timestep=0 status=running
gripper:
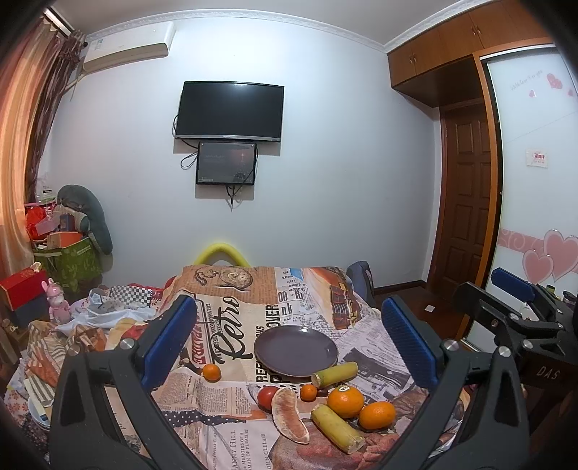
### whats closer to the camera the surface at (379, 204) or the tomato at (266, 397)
The tomato at (266, 397).

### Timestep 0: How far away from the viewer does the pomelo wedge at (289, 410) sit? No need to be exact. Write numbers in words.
Twenty-six centimetres.

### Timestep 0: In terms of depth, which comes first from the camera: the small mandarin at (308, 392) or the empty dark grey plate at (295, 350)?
The small mandarin.

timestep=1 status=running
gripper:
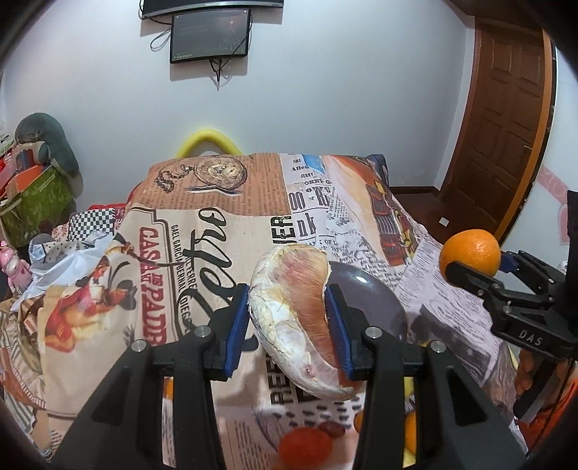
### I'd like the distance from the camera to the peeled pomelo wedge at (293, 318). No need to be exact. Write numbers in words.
Ten centimetres.

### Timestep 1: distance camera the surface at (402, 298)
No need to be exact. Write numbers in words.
Thirty centimetres.

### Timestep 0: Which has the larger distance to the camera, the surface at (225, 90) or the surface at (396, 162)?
The surface at (396, 162).

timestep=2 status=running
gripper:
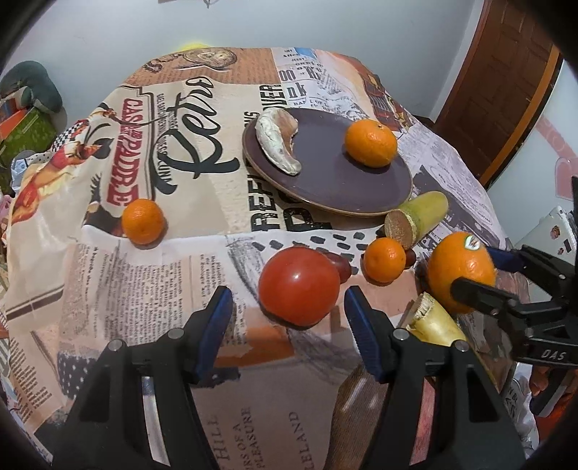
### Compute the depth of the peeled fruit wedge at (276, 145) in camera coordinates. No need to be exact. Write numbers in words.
Twenty centimetres.

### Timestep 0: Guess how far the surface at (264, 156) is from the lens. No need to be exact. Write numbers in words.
One hundred forty-nine centimetres.

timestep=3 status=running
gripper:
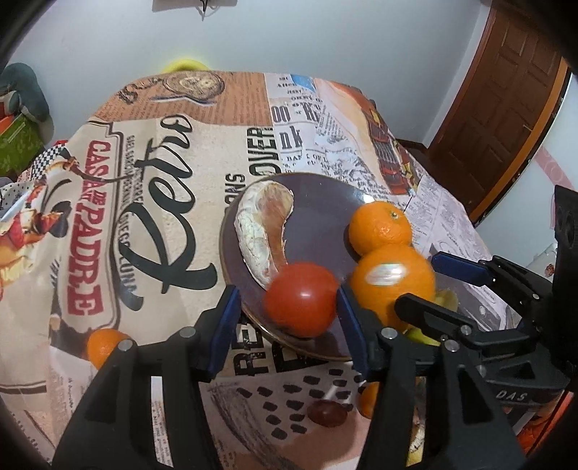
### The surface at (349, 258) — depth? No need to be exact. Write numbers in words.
Twenty centimetres.

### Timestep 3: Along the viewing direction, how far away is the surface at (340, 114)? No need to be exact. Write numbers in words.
Thirty-seven centimetres.

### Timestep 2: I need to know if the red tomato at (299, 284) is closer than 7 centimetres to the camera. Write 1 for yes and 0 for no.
0

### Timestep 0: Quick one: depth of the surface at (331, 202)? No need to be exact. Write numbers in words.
One hundred sixty-nine centimetres.

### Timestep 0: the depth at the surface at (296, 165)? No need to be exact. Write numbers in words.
One hundred fifty-six centimetres.

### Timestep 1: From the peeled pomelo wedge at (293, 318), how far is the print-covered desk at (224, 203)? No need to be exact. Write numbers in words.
Thirty-seven centimetres.

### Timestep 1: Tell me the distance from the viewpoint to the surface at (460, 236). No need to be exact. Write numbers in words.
Fifteen centimetres.

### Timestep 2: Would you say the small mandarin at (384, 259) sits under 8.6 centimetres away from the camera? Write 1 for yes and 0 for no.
0

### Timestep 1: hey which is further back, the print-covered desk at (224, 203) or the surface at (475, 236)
The print-covered desk at (224, 203).

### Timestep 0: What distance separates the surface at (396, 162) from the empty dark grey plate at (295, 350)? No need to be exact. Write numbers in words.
One hundred eighty-seven centimetres.

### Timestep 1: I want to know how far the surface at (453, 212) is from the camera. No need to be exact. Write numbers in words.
One hundred seventy-three centimetres.

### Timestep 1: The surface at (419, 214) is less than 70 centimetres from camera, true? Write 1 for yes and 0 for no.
0

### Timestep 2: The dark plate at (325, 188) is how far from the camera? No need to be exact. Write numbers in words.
Twenty-one centimetres.

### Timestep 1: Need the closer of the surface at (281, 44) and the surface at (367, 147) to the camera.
The surface at (281, 44).

